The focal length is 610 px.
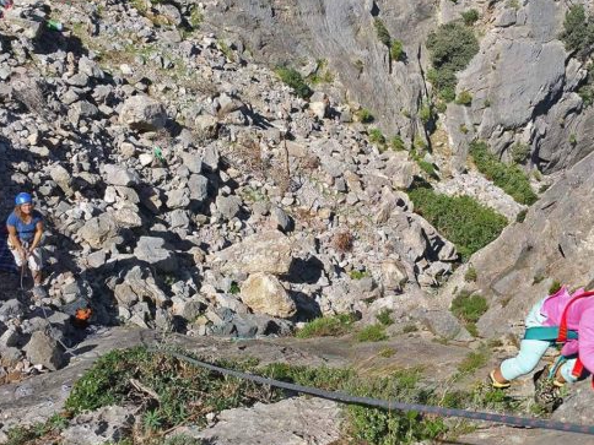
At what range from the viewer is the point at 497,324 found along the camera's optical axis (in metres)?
10.5

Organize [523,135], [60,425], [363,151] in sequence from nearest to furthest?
[60,425]
[363,151]
[523,135]

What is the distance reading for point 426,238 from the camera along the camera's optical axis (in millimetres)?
16453

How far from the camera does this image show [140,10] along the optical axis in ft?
60.8

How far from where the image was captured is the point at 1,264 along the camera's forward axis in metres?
9.79

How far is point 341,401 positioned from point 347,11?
66.4 feet

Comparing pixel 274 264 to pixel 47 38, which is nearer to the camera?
pixel 274 264

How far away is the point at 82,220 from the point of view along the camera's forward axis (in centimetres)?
1157

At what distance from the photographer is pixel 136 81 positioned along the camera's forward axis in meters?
16.1

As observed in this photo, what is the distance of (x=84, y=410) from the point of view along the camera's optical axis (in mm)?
5624

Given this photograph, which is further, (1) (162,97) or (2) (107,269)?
(1) (162,97)

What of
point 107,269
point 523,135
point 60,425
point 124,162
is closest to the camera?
point 60,425

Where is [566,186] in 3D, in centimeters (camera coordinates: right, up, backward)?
(522, 70, -1178)

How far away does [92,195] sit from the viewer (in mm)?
12492

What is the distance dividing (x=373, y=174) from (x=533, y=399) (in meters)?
13.7

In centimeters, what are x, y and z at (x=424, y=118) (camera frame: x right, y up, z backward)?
(498, 410, -2369)

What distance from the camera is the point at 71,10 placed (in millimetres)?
16749

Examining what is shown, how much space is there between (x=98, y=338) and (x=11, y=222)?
2.31 meters

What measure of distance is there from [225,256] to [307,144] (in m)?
6.32

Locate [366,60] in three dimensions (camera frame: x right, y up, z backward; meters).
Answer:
(2.62, 6.13, -22.73)

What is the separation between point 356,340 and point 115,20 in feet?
40.9

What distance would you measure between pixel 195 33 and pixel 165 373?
51.4 feet

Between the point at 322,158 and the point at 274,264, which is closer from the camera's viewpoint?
the point at 274,264
